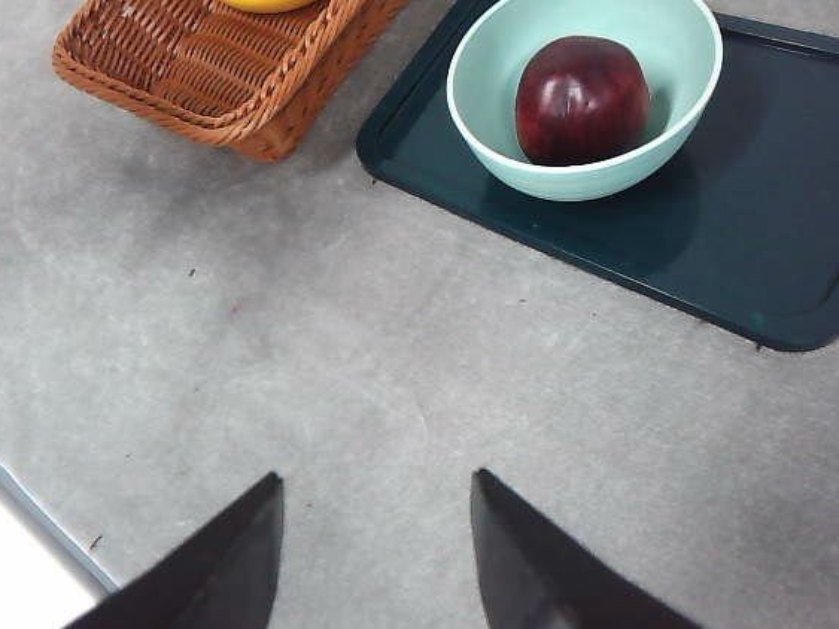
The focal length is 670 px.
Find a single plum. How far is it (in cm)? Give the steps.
Position in the image: (581, 99)
Edges: (516, 101), (648, 101)
Size in pixels = 648 - 516 = 132 px
Physical size ≈ 6.0 cm
Depth = focal length × physical size / size in pixels = 670 × 6.0 / 132 = 30.5 cm
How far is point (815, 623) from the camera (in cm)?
24.4
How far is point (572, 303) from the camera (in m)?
0.324
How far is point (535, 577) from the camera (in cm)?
8.5
